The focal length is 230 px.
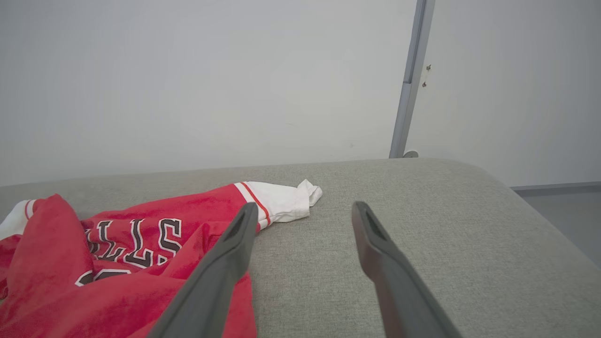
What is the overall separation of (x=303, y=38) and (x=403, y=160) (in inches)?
12.15

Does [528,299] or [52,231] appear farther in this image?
[52,231]

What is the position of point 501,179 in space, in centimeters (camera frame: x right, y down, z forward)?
(68.5, 3.6, 78.4)

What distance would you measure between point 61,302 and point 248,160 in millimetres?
457

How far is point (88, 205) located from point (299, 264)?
0.34 metres

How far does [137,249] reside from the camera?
243 mm

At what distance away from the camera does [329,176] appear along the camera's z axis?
39.0cm

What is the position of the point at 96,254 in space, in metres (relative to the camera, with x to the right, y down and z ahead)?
(-0.212, 0.090, 0.238)

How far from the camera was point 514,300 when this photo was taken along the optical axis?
8.12 inches

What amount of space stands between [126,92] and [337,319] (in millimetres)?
585

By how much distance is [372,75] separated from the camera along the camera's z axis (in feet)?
1.67

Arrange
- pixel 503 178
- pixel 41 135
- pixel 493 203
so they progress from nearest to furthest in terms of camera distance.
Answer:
pixel 493 203, pixel 41 135, pixel 503 178

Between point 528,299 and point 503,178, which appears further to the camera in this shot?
point 503,178

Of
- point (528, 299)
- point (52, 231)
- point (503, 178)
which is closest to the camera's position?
point (528, 299)

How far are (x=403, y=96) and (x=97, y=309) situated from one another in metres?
0.66

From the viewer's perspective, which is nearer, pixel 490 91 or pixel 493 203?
pixel 493 203

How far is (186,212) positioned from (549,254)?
1.351ft

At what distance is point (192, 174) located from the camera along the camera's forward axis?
1.384 feet

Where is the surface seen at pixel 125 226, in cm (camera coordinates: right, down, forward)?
(-19.0, 6.4, 25.2)

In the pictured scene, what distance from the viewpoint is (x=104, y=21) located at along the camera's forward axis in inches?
16.71

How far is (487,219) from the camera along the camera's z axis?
11.66 inches

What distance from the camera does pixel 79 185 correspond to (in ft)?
1.36

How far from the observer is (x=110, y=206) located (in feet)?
1.12
